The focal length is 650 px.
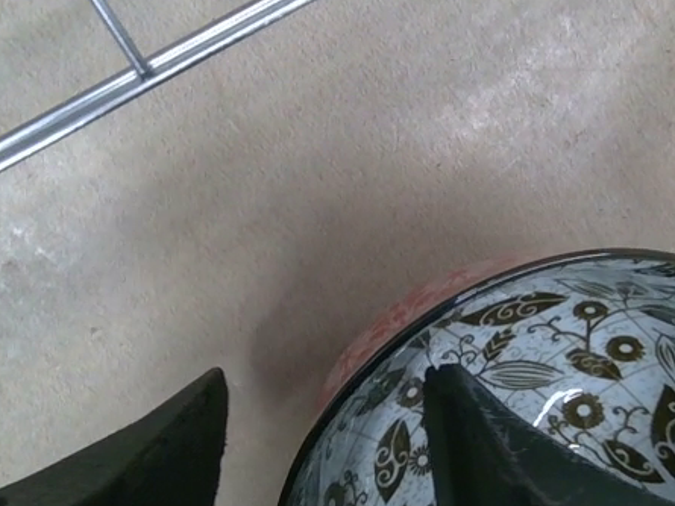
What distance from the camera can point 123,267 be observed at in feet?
0.50

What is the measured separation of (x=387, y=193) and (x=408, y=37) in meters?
0.04

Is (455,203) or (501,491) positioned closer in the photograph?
(501,491)

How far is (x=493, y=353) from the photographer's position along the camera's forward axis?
164 millimetres

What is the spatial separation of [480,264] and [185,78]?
0.265 feet

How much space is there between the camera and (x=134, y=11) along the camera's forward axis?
13.7 cm

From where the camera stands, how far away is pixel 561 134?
0.528 ft

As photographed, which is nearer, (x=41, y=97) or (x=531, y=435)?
(x=531, y=435)

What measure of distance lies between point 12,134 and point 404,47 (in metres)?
0.09

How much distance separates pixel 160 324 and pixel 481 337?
0.08m

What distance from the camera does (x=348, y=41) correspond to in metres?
0.15

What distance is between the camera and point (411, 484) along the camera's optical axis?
0.17 metres

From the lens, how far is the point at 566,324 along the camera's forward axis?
15.7 centimetres

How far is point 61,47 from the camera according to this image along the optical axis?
0.14 m

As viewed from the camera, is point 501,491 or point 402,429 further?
point 402,429

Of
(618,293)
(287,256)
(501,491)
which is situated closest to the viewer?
(501,491)

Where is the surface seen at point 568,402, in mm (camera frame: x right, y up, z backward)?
(62, -40, -169)

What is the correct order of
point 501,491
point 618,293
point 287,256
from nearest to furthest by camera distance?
point 501,491, point 618,293, point 287,256

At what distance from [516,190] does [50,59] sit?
0.11 m

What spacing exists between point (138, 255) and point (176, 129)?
3.0cm

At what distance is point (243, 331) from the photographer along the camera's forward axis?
0.16 m

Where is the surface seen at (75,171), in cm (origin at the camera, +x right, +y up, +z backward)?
(-5.7, 1.8, -14.5)

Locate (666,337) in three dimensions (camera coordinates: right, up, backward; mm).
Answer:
(75, -19, -144)
